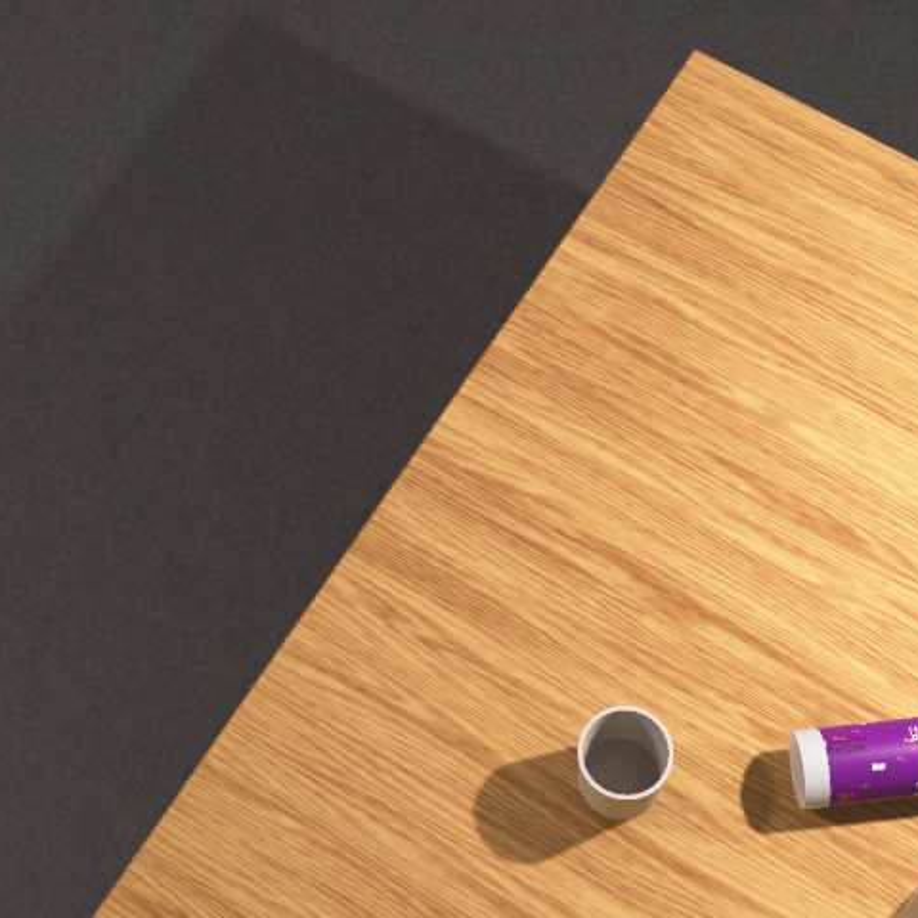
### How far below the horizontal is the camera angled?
around 67 deg

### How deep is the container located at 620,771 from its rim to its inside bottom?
around 58 millimeters

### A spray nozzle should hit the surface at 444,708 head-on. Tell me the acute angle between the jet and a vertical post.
around 0 deg

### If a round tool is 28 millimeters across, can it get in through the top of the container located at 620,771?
yes

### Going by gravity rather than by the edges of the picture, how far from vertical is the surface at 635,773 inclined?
around 90 deg

